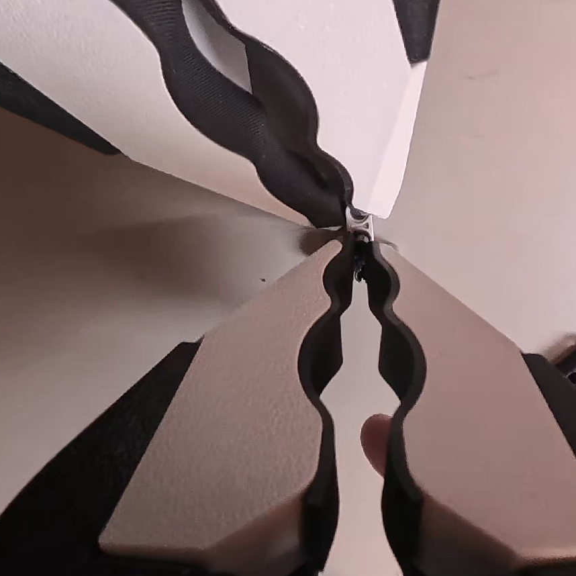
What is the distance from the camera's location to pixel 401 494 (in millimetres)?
70

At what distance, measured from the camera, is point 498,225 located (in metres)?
0.155

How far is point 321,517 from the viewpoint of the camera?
72 millimetres

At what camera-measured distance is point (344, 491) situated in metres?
0.205

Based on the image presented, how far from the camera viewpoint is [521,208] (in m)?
0.152
